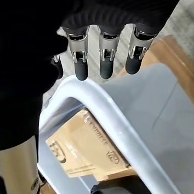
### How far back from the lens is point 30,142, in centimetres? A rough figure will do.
7 cm

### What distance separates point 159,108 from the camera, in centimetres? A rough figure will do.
32 cm

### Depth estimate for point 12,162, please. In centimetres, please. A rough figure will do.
6 cm

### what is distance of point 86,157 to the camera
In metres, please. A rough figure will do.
0.39 m

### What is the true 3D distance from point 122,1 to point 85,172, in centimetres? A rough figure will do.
43 cm

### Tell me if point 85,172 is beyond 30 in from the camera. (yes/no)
no

